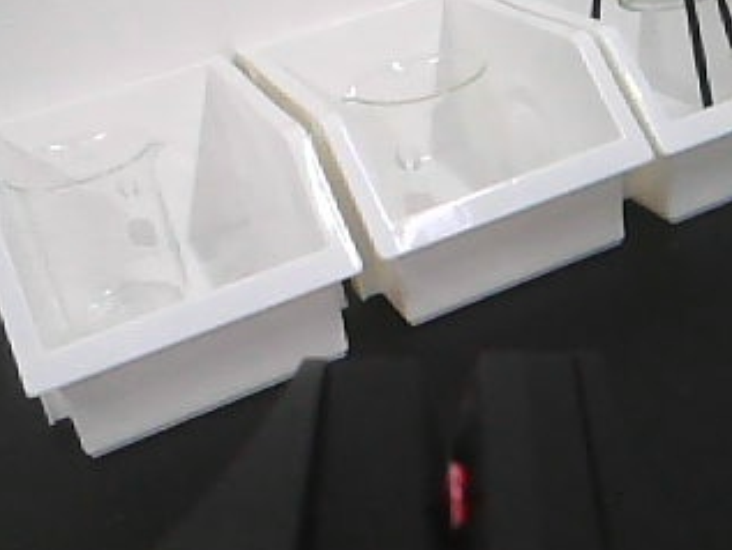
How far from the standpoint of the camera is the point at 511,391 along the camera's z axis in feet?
0.351

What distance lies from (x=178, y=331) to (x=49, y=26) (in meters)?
0.250

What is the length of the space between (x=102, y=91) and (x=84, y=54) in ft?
0.083

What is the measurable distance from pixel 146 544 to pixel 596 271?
0.831 feet

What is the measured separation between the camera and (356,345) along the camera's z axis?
570mm

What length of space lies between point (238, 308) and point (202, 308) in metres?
0.016

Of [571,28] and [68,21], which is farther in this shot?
[68,21]

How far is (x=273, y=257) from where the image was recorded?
23.25 inches

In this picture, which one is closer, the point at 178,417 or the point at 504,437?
the point at 504,437

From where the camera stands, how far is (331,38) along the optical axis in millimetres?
712

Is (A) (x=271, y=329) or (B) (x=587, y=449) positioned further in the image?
(A) (x=271, y=329)

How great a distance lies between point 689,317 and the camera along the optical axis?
0.526 m

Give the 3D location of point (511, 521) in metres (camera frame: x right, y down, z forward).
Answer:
(0.011, 0.019, 0.090)

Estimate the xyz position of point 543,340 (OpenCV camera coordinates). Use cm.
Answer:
(8.4, 3.1, 53.8)

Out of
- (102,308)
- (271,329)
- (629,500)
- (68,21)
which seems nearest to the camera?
(629,500)

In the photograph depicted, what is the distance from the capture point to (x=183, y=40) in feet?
2.275

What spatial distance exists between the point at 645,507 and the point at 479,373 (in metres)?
0.023

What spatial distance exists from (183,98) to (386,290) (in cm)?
19.0

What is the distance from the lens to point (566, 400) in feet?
0.347

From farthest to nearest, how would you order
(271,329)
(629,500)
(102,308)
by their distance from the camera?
(102,308) → (271,329) → (629,500)

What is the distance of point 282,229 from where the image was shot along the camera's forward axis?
57.2 centimetres

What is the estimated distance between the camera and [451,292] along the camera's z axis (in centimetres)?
57.4

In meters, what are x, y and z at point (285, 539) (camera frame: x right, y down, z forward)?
(-0.006, 0.019, 0.088)
